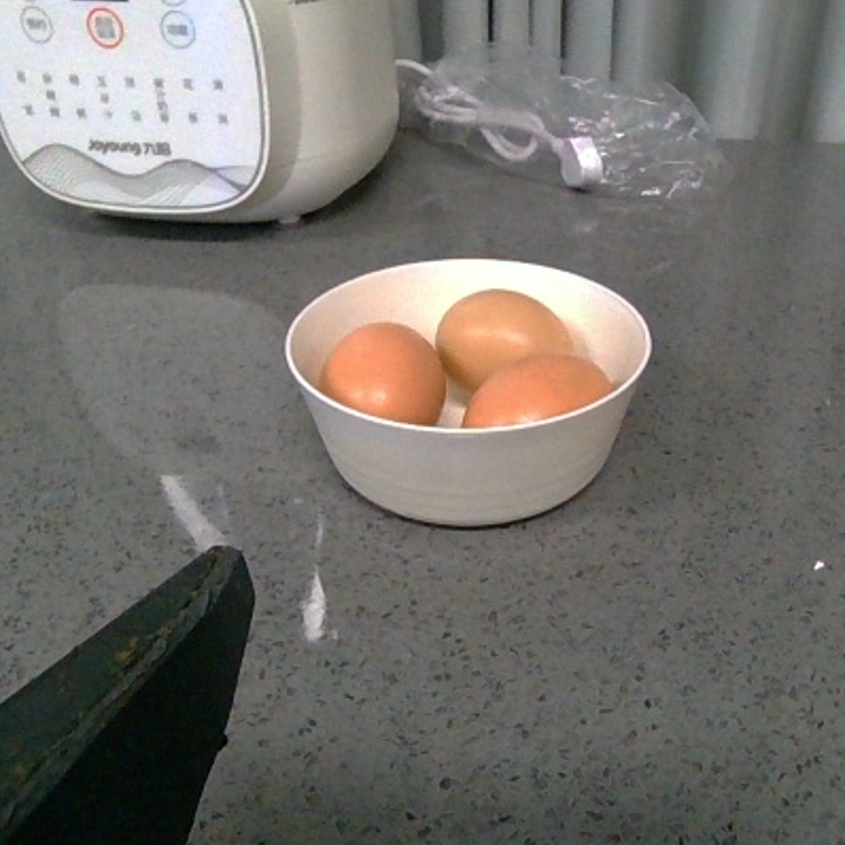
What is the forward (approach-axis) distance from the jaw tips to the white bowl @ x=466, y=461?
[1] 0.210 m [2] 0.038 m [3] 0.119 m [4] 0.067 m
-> 3
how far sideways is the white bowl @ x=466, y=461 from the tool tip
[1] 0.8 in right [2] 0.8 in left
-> 2
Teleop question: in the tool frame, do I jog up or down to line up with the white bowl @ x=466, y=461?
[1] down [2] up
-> 1
